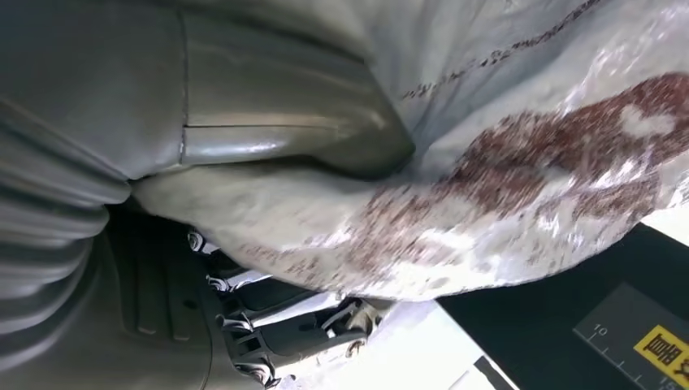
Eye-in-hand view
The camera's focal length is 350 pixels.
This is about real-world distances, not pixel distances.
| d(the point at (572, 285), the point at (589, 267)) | 16 mm |
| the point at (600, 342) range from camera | 203 mm |
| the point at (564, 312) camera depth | 219 mm |
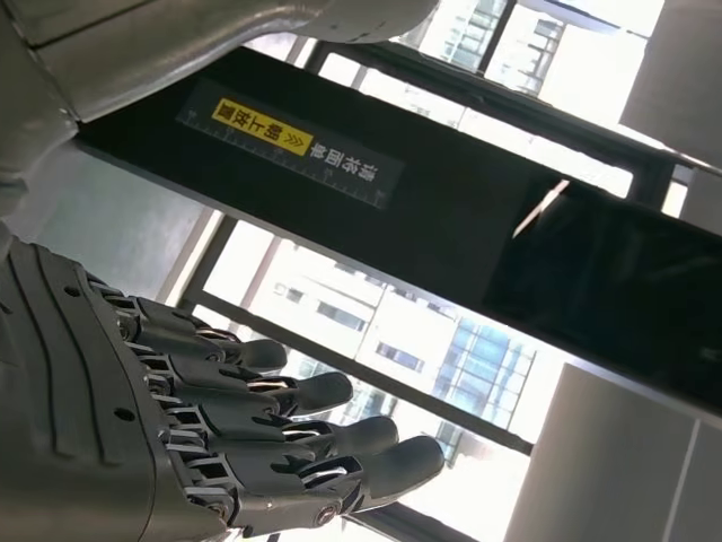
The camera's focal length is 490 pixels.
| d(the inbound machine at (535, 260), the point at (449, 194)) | 82 mm |
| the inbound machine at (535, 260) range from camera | 375 mm |
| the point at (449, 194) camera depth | 387 mm |
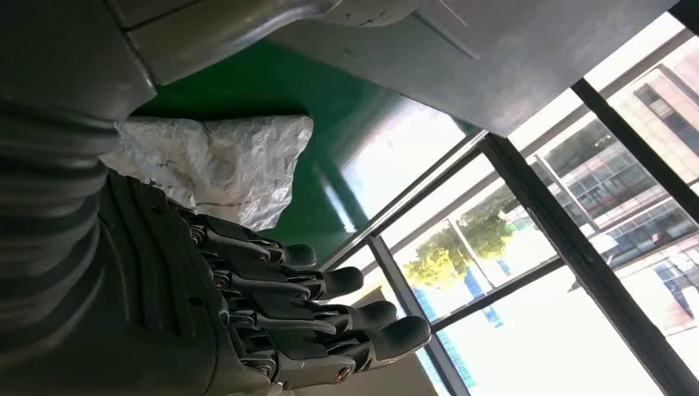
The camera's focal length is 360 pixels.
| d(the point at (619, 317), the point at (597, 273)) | 234 mm |
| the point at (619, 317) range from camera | 1826 mm |
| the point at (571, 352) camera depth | 1982 mm |
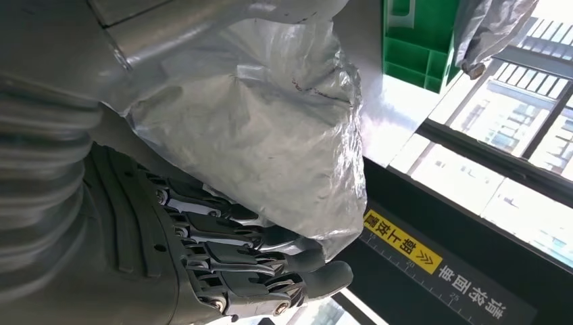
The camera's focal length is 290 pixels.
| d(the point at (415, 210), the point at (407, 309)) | 101 mm |
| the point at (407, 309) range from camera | 273 mm |
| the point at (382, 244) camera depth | 308 mm |
